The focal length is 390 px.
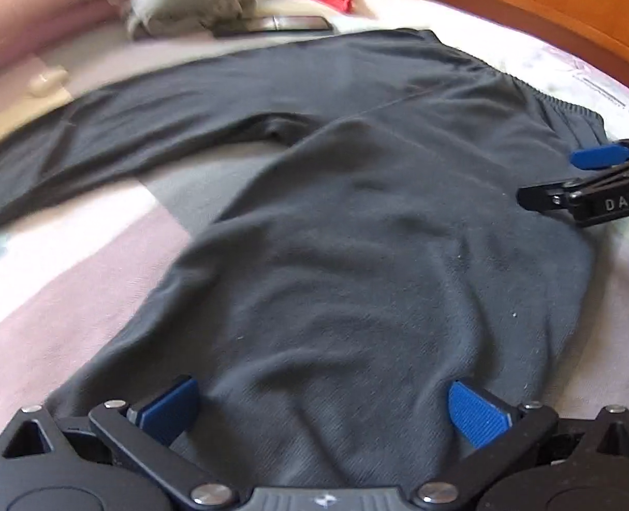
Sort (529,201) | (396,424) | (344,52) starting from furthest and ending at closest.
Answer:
1. (344,52)
2. (529,201)
3. (396,424)

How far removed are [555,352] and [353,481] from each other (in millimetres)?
123

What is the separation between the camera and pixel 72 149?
0.28 meters

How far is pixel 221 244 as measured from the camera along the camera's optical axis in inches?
7.41

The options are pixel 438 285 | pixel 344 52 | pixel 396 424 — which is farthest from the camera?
pixel 344 52

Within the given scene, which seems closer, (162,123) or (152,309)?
(152,309)

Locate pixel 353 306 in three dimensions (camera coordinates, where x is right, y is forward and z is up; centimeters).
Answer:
(1.9, 18.1, -2.4)

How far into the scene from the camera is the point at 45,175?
257 millimetres

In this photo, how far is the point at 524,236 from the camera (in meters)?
0.22

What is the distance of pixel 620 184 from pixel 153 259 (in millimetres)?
272

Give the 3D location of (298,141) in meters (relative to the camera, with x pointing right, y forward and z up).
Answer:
(-0.011, 0.263, 0.080)

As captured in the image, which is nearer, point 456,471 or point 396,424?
point 456,471

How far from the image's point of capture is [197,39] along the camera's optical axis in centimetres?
44.7

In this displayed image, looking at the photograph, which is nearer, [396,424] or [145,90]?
[396,424]

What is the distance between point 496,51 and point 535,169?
308mm

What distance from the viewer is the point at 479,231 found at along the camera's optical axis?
220 millimetres

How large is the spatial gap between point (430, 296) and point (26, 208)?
0.29 meters

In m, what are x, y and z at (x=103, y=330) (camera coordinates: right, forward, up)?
(-0.110, 0.177, -0.036)

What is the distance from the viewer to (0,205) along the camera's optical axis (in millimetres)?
239

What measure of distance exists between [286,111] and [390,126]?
0.277 ft

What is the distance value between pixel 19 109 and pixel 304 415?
0.51 metres

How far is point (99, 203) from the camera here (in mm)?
241

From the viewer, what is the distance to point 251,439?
13.7 centimetres
